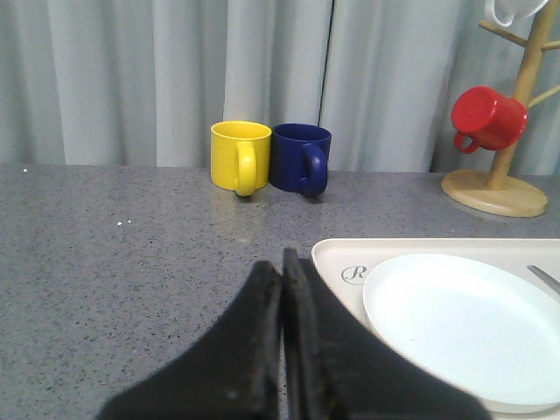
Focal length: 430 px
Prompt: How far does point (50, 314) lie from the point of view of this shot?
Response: 369 millimetres

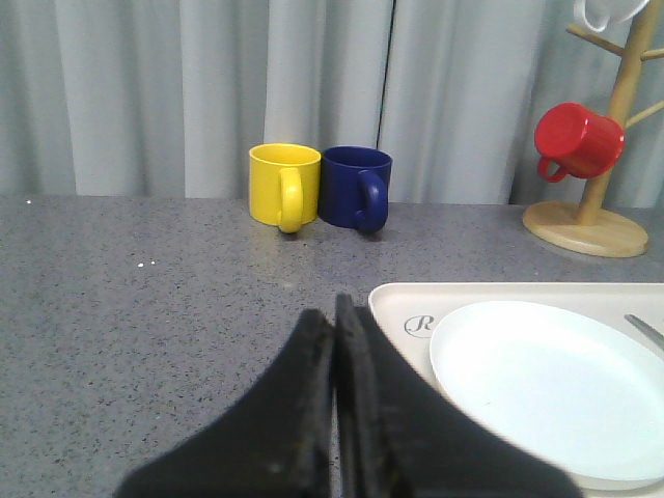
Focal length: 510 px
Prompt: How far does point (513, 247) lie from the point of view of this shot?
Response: 609 millimetres

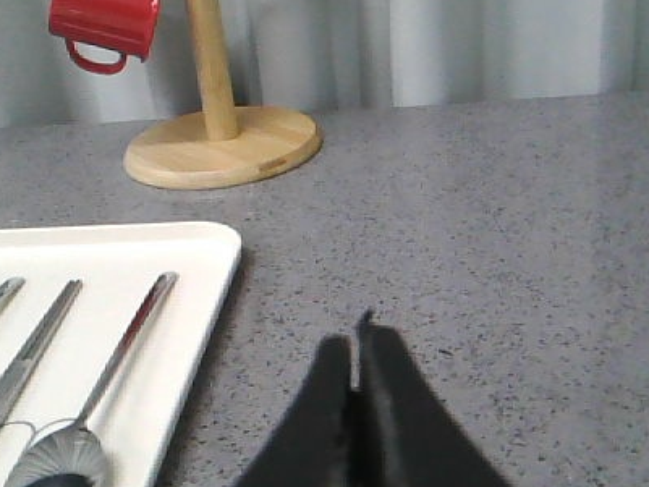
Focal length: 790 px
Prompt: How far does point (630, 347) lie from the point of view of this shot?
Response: 360 millimetres

